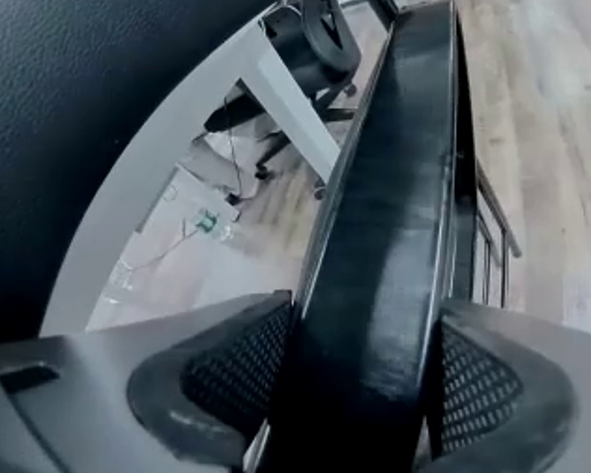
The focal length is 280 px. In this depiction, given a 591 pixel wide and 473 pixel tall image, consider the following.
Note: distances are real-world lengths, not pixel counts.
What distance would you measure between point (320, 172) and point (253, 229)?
726 mm

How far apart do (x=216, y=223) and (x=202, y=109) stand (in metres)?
0.976

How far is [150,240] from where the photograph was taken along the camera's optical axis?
1.688m

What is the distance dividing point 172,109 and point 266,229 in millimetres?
966

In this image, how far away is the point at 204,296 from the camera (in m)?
1.245

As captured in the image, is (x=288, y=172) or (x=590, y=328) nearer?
(x=590, y=328)

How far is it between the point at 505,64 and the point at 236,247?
4.718 ft

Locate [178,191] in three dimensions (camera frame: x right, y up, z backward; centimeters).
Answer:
(-46.9, 16.1, -111.8)

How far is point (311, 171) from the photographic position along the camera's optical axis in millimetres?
1216

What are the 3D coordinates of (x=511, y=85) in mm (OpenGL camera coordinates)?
(851, 559, -798)

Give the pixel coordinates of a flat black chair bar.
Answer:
(401,165)

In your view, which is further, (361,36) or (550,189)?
(361,36)

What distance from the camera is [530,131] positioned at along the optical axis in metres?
0.708

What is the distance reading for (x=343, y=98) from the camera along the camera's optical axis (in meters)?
1.314

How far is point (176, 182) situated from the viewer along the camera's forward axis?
1076 mm

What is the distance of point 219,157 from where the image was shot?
1174mm

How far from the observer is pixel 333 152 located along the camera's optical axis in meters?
0.538

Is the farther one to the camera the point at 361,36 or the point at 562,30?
the point at 361,36
